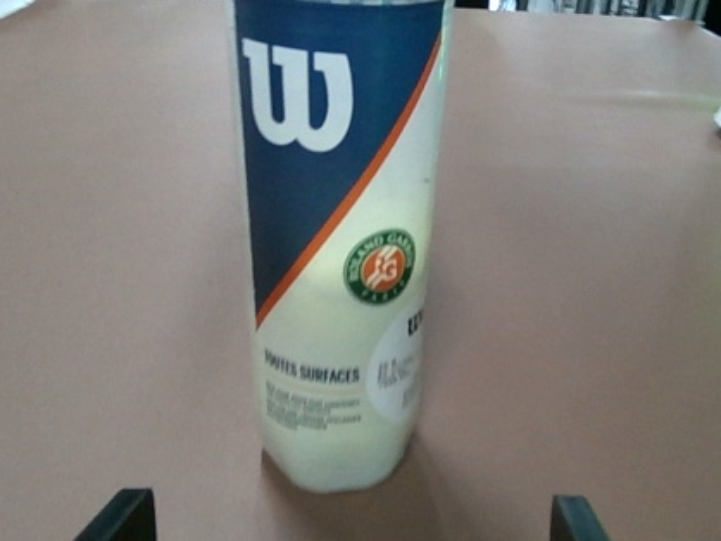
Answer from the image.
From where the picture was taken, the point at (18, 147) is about 24 in away.
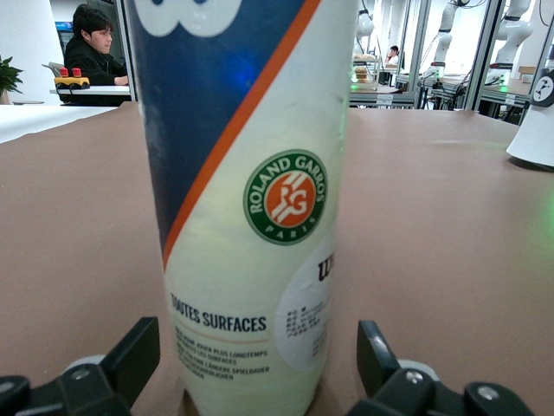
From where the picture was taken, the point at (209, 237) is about 4 in away.
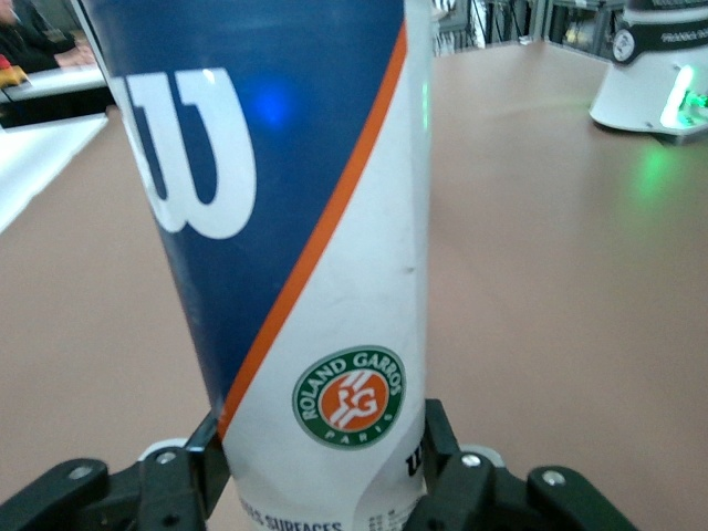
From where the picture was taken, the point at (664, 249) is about 17 in away.
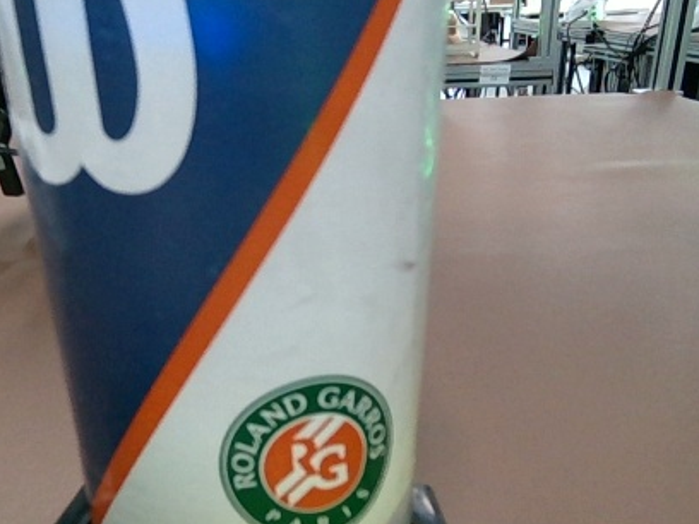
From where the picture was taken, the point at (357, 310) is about 4 in away.
